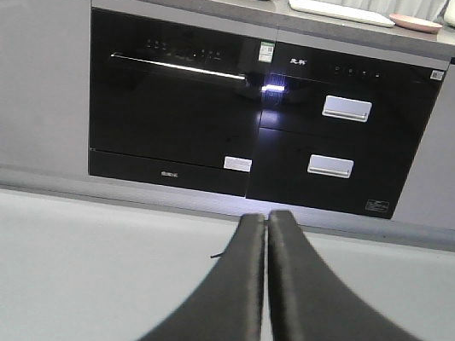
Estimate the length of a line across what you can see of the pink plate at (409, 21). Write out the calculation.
True size ≈ 18.2 cm
Edges: (389, 17), (439, 29)
Apparent size = √((439 − 389)² + (29 − 17)²) = 51 px
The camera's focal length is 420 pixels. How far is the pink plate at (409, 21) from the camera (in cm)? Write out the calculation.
Distance = focal length × true size / apparent size = 420 × 18.2 / 51 = 149.9 cm
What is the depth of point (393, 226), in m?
1.723
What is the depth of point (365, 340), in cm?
6.1
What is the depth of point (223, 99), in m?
1.462
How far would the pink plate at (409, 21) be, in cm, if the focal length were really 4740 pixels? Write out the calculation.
Distance = focal length × true size / apparent size = 4740 × 18.2 / 51 = 1691.5 cm
